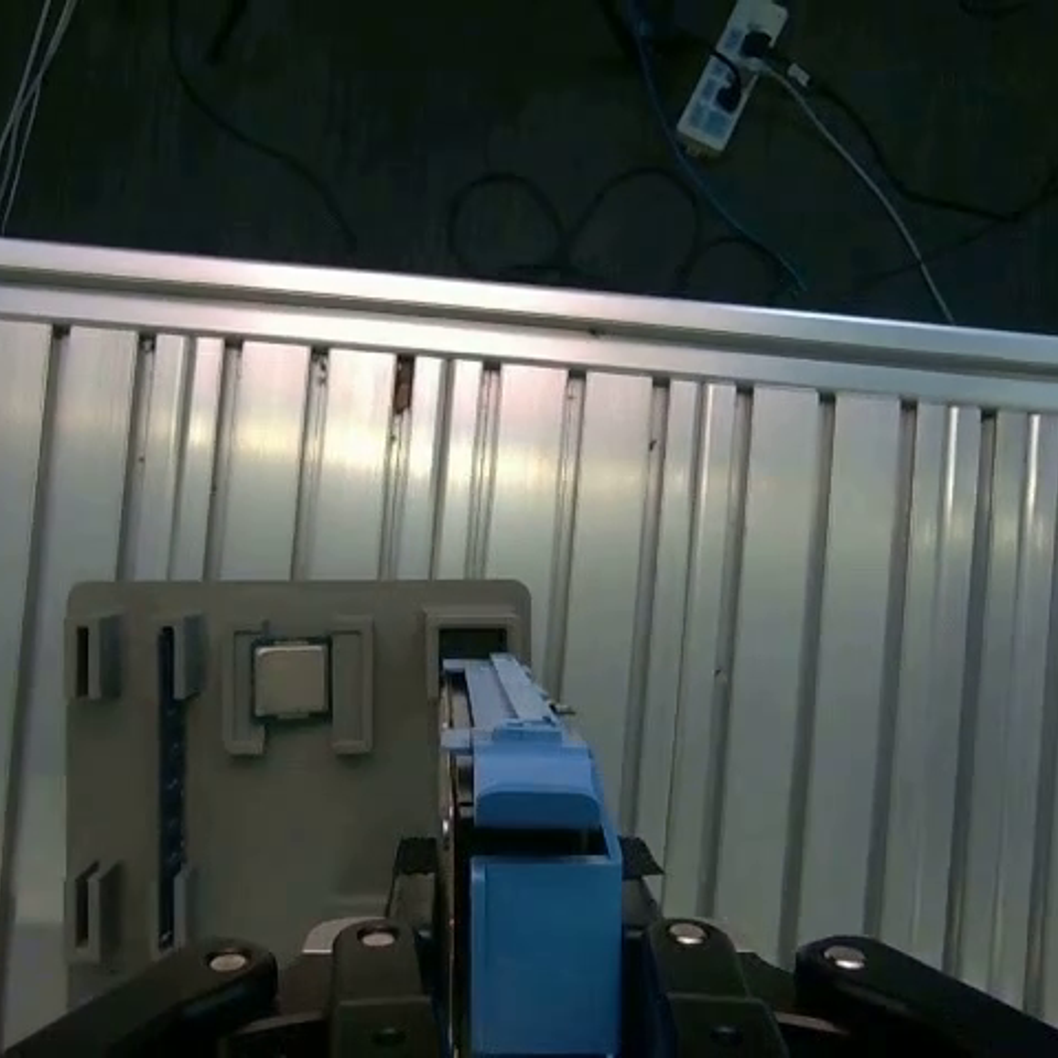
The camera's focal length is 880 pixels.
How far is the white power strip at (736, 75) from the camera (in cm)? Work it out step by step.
Physical size ≈ 7.6 cm
Edges: (707, 61), (755, 85)
Size in the image = √((755 - 707)² + (85 - 61)²) = 54 px
Distance from the camera = focal length · physical size / size in the image = 880 · 7.6 / 54 = 123.9 cm
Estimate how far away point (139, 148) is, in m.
1.25
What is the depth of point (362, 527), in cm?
40.4
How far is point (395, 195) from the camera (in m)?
1.26
